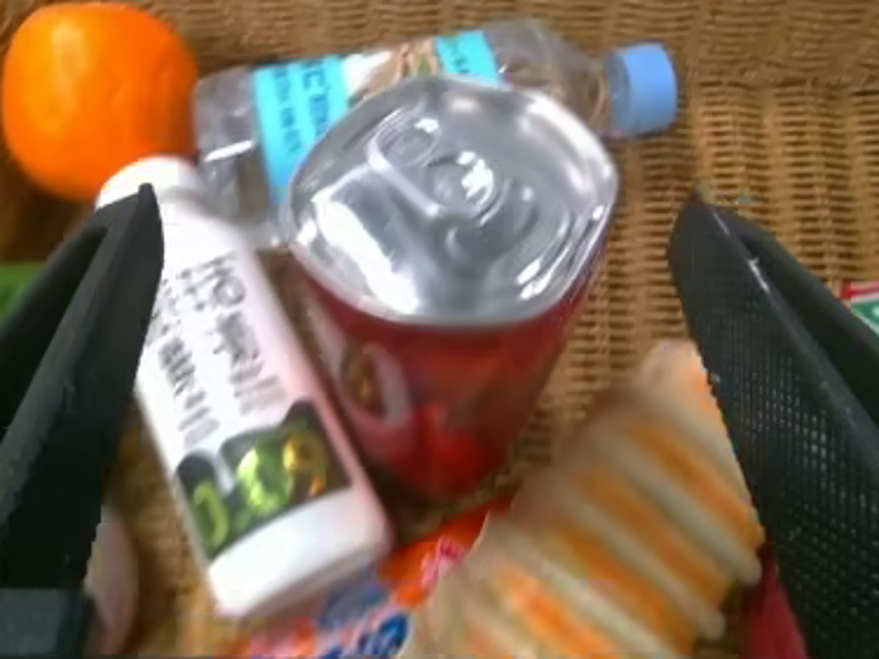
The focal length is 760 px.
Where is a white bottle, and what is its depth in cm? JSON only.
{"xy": [287, 524], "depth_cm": 19.9}
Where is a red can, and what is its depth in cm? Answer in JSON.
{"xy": [453, 188], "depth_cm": 13.6}
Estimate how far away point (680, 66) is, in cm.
32.6
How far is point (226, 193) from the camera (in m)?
0.270
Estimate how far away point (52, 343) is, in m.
0.089
